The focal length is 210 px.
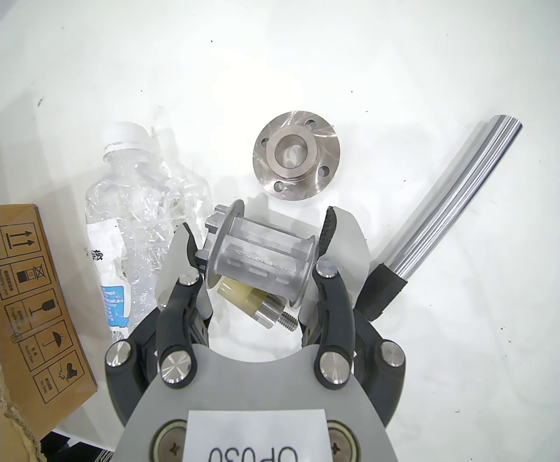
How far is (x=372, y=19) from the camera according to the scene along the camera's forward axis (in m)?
0.12

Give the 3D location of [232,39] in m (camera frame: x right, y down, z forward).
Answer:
(-0.023, -0.128, 0.140)

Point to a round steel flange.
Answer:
[297,155]

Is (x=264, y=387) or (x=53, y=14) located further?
(x=53, y=14)

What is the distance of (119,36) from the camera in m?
0.16

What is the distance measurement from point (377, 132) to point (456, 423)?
8.74 inches

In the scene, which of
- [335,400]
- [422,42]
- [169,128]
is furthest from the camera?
[169,128]

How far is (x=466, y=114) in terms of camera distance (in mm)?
110

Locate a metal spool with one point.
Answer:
(262,258)

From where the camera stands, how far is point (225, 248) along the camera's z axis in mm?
97

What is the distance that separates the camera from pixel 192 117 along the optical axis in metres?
0.16

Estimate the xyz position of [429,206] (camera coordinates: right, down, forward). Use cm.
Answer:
(10.1, -1.1, 12.3)

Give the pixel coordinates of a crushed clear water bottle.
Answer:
(131, 210)

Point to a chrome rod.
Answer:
(455, 192)

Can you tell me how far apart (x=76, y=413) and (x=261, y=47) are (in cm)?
46.9

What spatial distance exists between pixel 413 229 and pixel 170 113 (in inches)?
7.52

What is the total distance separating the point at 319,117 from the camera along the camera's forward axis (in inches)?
4.80

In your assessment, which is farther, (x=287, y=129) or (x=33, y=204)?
(x=33, y=204)

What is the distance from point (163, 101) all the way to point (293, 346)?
0.708 ft

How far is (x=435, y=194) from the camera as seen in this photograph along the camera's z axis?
12.1cm

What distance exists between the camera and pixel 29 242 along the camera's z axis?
20.6 cm
